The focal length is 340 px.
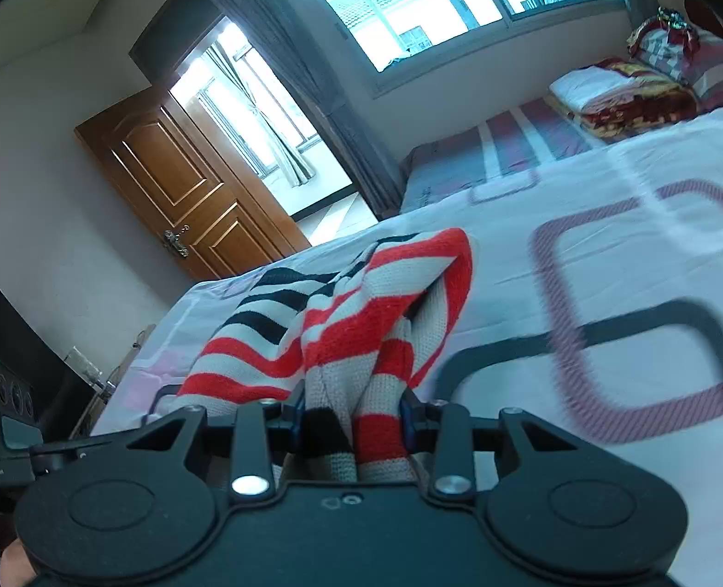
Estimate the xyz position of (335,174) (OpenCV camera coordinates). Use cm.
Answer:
(-27.2, -129.6, 356.0)

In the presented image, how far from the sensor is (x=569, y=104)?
986 millimetres

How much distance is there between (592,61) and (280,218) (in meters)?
2.321

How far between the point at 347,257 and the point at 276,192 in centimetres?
362.2

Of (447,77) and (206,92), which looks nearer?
(447,77)

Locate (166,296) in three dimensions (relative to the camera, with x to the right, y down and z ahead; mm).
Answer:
(-1129, 5, 1763)

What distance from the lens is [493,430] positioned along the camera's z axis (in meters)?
0.085

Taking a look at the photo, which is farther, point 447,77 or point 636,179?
point 447,77

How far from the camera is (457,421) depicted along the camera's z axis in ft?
0.282

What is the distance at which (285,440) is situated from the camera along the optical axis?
94 mm

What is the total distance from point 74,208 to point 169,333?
4.615 ft

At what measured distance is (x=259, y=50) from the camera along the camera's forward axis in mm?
1461

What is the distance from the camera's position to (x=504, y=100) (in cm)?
148.1

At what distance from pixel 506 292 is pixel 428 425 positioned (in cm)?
23.9

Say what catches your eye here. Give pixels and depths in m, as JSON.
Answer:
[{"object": "brown door", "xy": [178, 188], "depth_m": 1.825}]

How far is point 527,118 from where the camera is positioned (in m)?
1.324

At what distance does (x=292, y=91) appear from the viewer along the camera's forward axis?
1.646m

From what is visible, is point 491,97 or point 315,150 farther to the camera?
point 315,150
